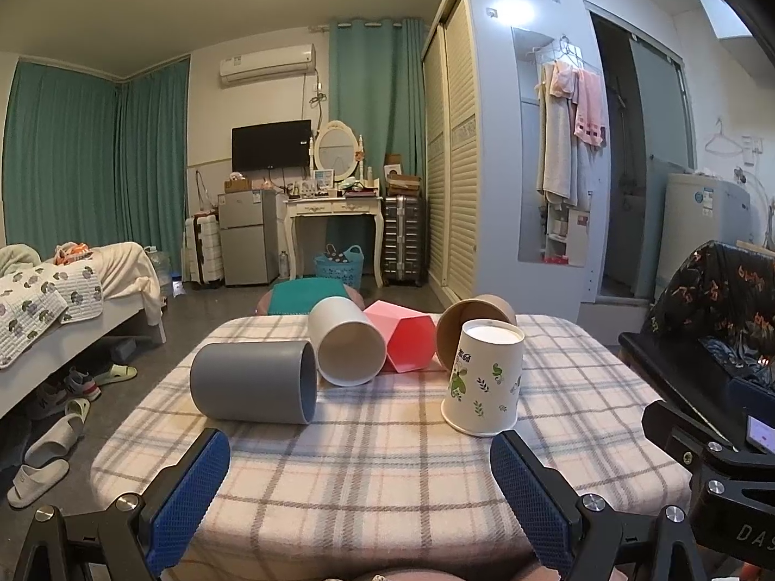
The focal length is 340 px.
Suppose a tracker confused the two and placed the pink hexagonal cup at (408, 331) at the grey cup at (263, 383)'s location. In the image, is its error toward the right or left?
Left.
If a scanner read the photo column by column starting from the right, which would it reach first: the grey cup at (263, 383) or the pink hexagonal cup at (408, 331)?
The pink hexagonal cup.
